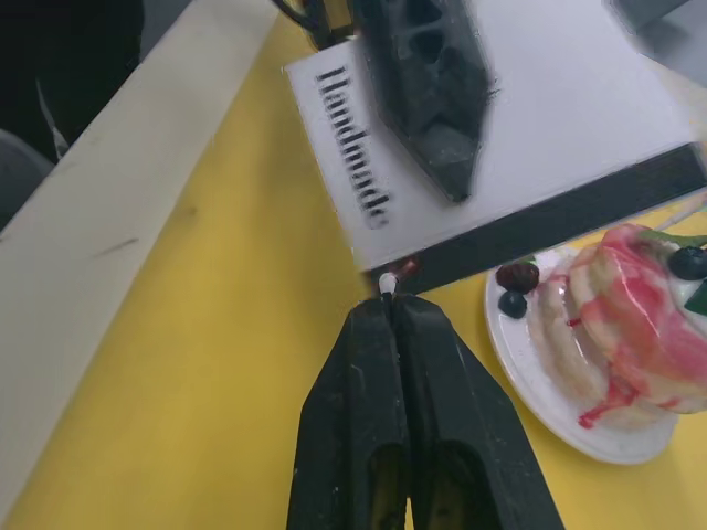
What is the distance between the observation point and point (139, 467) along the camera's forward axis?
13.4 cm

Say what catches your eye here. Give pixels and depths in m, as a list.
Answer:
- match (389, 282): 0.109 m

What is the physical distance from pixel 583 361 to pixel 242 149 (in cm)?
18.9

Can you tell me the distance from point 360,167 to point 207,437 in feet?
0.342

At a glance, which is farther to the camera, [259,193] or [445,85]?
[259,193]

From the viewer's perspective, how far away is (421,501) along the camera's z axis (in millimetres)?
65

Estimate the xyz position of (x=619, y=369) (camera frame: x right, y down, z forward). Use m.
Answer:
(0.109, 0.045, 0.176)

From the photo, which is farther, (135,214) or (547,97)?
(135,214)

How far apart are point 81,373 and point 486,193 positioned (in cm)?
14.4

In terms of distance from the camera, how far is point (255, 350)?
166 mm

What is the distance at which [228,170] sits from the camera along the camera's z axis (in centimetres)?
20.7

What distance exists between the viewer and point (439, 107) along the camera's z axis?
10.6 centimetres

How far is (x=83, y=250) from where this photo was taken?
0.168m

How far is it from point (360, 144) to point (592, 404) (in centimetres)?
15.8

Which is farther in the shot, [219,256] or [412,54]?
[219,256]

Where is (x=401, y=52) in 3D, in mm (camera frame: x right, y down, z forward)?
(11, -51, 105)

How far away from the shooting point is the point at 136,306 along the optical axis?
0.523 feet

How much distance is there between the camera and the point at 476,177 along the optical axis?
108 mm
